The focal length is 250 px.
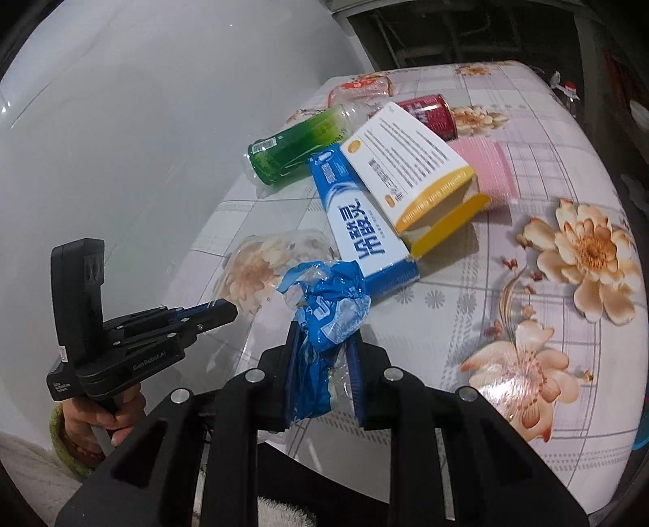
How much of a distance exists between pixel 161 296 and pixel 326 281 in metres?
0.345

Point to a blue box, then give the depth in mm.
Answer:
(365,227), 187 mm

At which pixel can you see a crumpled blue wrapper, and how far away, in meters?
(325, 308), 0.108 meters

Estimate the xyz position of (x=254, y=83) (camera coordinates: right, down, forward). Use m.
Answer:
(-0.152, -0.417, 0.437)

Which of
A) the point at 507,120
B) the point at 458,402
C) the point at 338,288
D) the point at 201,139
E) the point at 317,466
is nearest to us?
the point at 458,402

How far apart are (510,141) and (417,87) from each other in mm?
264

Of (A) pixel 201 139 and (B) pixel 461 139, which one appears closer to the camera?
(B) pixel 461 139

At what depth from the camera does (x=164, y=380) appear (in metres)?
0.253

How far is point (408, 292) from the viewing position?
17.9cm

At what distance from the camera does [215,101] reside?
37.4 centimetres

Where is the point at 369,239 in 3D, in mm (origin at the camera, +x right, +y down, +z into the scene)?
(35, -21, 180)

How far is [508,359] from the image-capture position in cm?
11.7

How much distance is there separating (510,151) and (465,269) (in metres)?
0.167

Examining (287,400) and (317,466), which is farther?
(317,466)

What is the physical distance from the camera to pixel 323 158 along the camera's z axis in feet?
0.898

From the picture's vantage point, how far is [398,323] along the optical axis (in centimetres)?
17.1

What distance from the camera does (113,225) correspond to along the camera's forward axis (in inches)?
10.67

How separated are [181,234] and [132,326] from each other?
0.239 m

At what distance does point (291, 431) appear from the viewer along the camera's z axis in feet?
0.520
